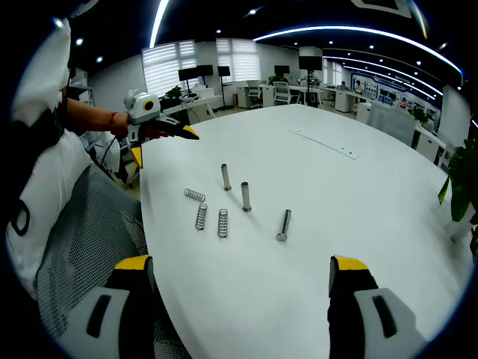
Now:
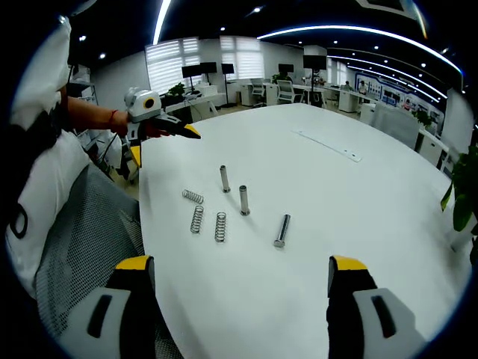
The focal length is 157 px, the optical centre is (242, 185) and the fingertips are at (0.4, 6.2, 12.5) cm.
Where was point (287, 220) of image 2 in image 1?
[288, 215]
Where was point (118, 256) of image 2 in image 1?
[120, 256]
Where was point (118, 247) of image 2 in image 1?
[120, 246]
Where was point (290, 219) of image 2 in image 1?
[291, 214]
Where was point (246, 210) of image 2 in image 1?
[248, 207]
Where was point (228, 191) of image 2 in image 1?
[229, 189]
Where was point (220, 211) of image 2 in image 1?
[222, 208]
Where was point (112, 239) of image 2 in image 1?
[113, 239]
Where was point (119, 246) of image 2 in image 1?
[121, 246]
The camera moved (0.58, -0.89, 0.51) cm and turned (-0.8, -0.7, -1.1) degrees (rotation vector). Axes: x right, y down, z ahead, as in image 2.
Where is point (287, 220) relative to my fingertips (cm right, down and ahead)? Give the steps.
Match in image 1: (288, 215)
Lens distortion: small
Corrected for the turn = (288, 215) rotated by (0.8, 0.7, 1.1) degrees = (289, 214)
Parallax in y = 214 − 220 = -6 px, too small to triangulate
Depth by eye ≈ 24.7 cm
Right of the camera ≈ 7.4 cm
Down from the camera ≈ 5.8 cm
From the fingertips = (right, down, depth) − fingertips = (7.4, 5.8, 24.7) − (0.4, 6.2, 12.5) = (7.0, -0.4, 12.2) cm
Would the fingertips close on that exact spot? no
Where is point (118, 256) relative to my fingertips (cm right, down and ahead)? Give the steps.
Match in image 1: (120, 256)
Lens distortion: too large to triangulate
Depth by eye ≈ 18.9 cm
Right of the camera ≈ -21.6 cm
Down from the camera ≈ 12.5 cm
From the fingertips = (right, down, depth) − fingertips = (-21.6, 12.5, 18.9) − (0.4, 6.2, 12.5) = (-22.0, 6.3, 6.4) cm
Would the fingertips close on that exact spot? no
